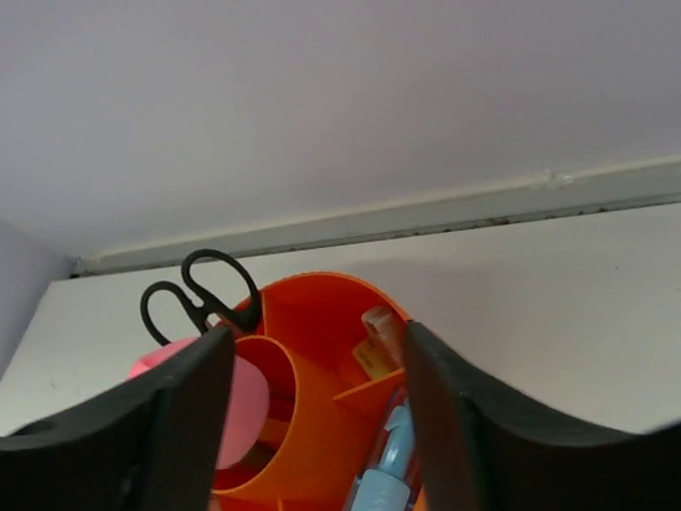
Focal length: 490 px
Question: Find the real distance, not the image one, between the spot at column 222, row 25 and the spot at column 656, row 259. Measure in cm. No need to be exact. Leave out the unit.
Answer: 26

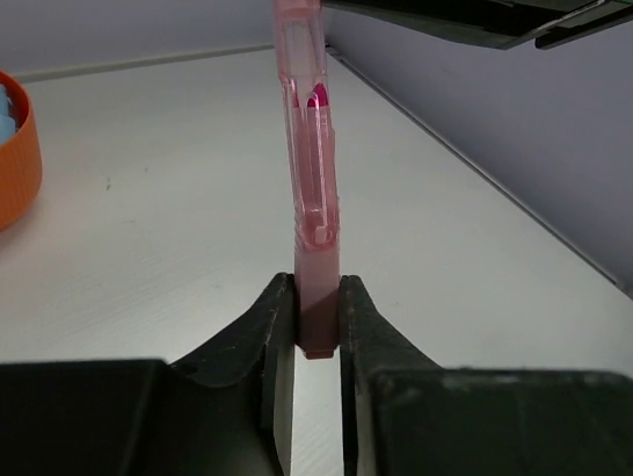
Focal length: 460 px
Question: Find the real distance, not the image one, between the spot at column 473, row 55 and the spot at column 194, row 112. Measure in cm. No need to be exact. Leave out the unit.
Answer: 41

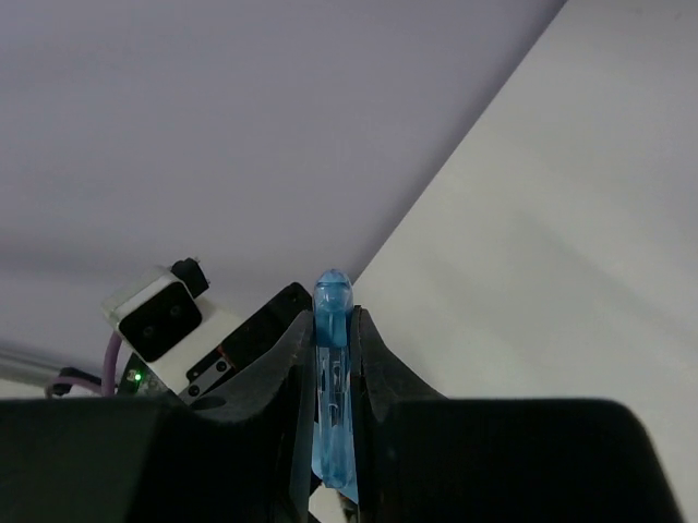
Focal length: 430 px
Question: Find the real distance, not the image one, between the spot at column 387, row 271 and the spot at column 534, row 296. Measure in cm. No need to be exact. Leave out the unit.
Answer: 26

